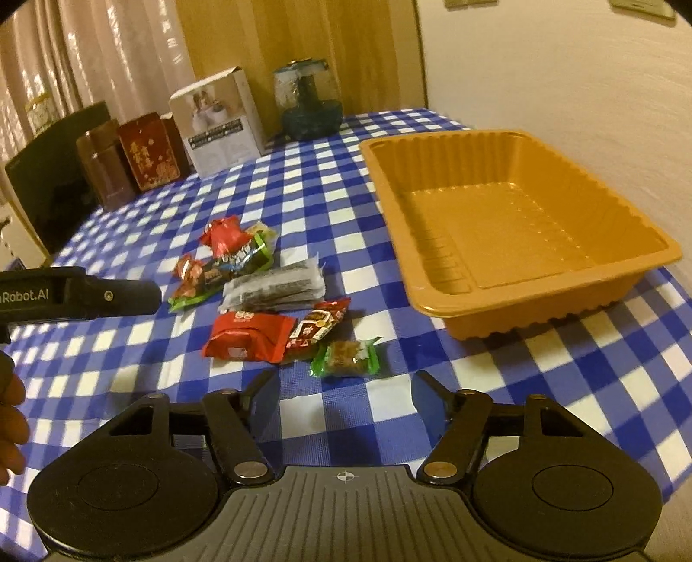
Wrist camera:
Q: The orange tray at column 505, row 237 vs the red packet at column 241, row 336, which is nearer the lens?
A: The red packet, by the look of it.
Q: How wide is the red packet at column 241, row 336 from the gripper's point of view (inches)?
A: Around 1.4 inches across.
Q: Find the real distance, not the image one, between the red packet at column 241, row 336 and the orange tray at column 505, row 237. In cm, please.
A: The distance is about 24.7 centimeters.
